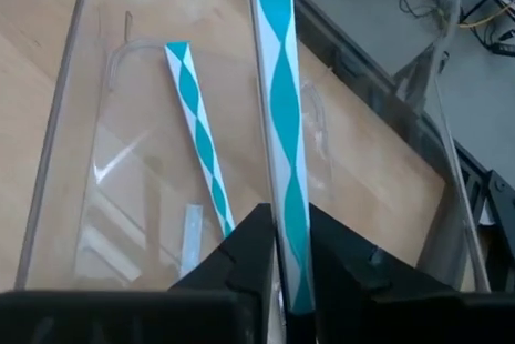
Give me the fingertip distance to the blue-and-white-handled utensil near (279, 98).
a) 45 mm b) 69 mm
a
Could you estimate how far the blue-and-white handle near (288, 230) is from the camera?
a) 157 mm b) 43 mm c) 82 mm d) 300 mm
c
